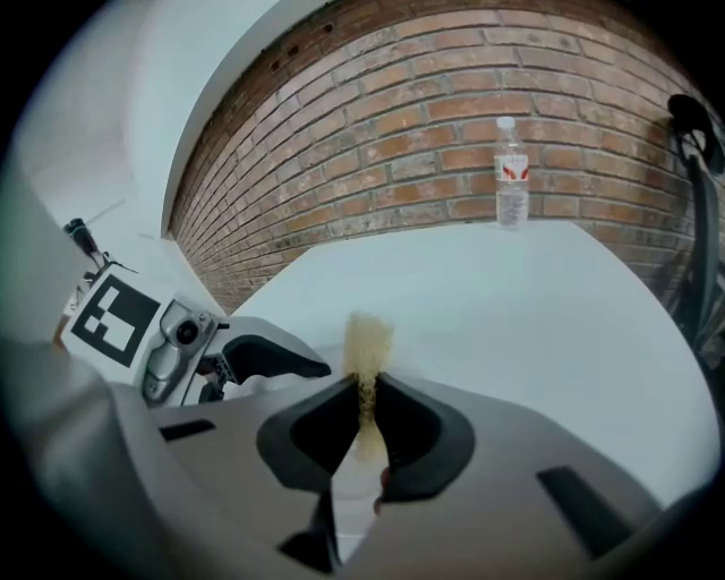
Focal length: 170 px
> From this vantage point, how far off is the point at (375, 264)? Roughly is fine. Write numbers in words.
thirty-four centimetres
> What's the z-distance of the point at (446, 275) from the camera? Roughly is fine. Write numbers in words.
twenty-five centimetres
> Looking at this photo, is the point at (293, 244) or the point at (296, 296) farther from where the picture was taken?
the point at (293, 244)
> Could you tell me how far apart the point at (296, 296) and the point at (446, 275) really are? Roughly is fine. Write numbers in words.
twenty-eight centimetres
